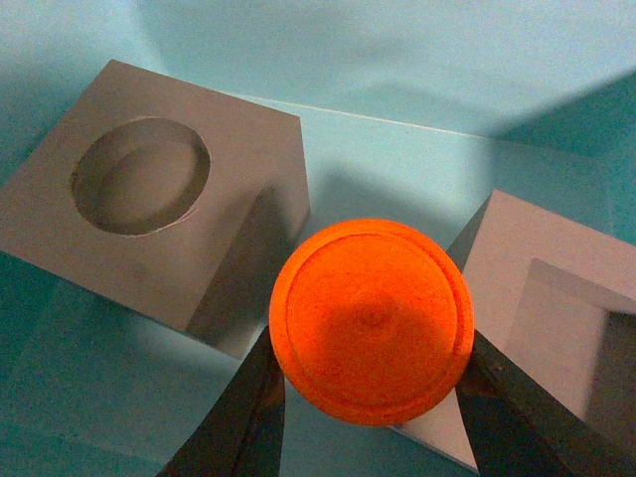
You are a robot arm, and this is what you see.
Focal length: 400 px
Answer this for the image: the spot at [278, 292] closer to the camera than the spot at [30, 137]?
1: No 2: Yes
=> 2
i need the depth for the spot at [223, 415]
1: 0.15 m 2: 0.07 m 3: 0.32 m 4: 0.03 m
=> 2
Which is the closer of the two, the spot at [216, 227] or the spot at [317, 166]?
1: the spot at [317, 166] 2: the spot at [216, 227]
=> 2
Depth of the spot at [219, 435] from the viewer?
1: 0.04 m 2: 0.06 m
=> 2
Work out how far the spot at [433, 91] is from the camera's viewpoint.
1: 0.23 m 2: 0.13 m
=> 1
